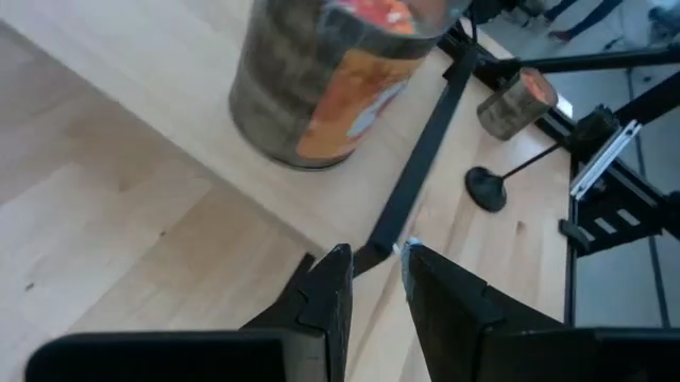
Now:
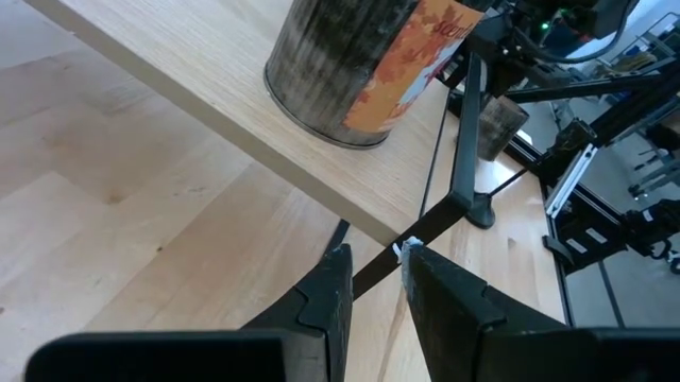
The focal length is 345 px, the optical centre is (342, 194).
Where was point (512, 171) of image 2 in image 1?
[540, 147]
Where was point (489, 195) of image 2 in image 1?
[501, 179]
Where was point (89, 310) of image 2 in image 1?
[102, 287]
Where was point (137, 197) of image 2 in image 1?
[144, 185]
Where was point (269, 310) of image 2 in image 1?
on the gripper
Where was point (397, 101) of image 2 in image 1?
[345, 134]
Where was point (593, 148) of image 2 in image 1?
[637, 124]
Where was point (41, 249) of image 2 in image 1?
[63, 234]
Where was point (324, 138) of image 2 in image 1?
[281, 163]
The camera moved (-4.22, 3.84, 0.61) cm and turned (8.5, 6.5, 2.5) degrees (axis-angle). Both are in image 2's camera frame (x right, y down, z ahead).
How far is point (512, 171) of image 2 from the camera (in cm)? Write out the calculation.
In image 1: (540, 147)
Lens distortion: small
Without the rotation = (540, 147) rotated by (-8.5, -6.5, -2.5) degrees = (488, 192)
Disparity in x = 488 − 512 = -24 px
Pixels from centre = 488 − 342 = 146 px
Depth = (focal length × move right − pixels from centre × move ahead) ÷ disparity = (345 × (-4.22) − 146 × 0.61) ÷ (-24) = (-1455.9 − 89.06) ÷ (-24) = -1544.96 ÷ (-24) = 64.4 cm
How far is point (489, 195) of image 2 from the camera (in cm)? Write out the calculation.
In image 1: (501, 179)
Lens distortion: small
Without the rotation = (501, 179) rotated by (-8.5, -6.5, -2.5) degrees = (456, 224)
Disparity in x = 456 − 489 = -33 px
Pixels from centre = 456 − 342 = 114 px
Depth = (focal length × move right − pixels from centre × move ahead) ÷ disparity = (345 × (-4.22) − 114 × 0.61) ÷ (-33) = (-1455.9 − 69.54) ÷ (-33) = -1525.44 ÷ (-33) = 46.2 cm
